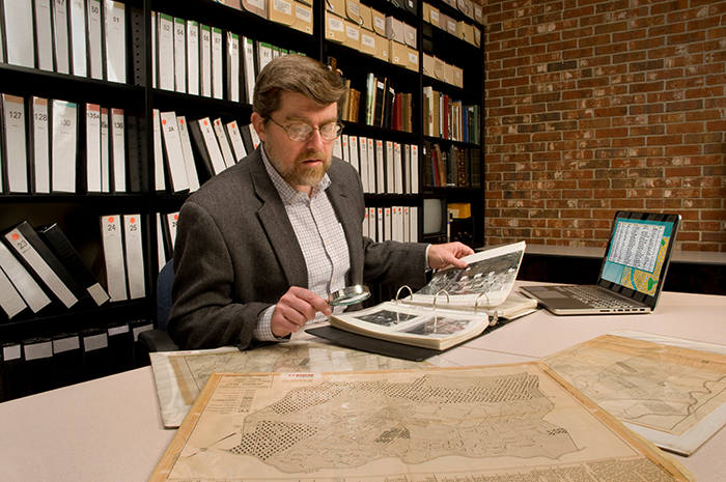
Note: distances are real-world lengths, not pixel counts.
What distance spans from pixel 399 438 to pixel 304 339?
1.65 ft

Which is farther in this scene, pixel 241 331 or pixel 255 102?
pixel 255 102

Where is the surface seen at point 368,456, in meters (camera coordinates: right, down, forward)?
(0.01, 0.24, 0.52)

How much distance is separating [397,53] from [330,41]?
599mm

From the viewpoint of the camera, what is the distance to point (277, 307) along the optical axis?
934 mm

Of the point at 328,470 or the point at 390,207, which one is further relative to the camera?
the point at 390,207

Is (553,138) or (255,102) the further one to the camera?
(553,138)

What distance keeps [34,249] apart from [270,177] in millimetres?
848

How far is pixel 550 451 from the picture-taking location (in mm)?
526

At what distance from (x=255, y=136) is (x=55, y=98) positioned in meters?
0.76

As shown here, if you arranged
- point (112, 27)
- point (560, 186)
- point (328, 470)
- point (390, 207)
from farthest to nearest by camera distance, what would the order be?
point (560, 186) → point (390, 207) → point (112, 27) → point (328, 470)

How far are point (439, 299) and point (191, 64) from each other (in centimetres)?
138

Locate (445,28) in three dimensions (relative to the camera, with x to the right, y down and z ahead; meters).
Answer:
(0.60, -1.53, 3.34)

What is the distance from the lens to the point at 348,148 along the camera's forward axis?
2.58 m

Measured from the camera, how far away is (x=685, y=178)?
9.80 ft

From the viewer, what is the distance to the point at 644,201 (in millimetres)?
3117

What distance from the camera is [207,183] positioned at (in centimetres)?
125

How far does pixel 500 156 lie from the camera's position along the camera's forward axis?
3.71m

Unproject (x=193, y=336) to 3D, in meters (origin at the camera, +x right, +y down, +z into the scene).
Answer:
(-0.38, 0.22, 1.04)

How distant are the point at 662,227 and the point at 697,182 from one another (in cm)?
216

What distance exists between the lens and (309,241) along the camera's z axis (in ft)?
4.50

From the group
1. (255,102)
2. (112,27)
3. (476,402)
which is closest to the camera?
(476,402)

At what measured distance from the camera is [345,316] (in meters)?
1.08
